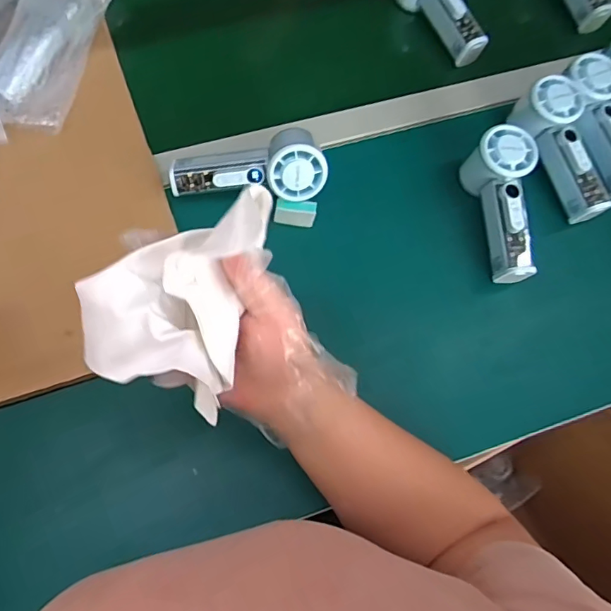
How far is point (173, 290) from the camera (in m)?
0.256
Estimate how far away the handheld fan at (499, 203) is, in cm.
52.5
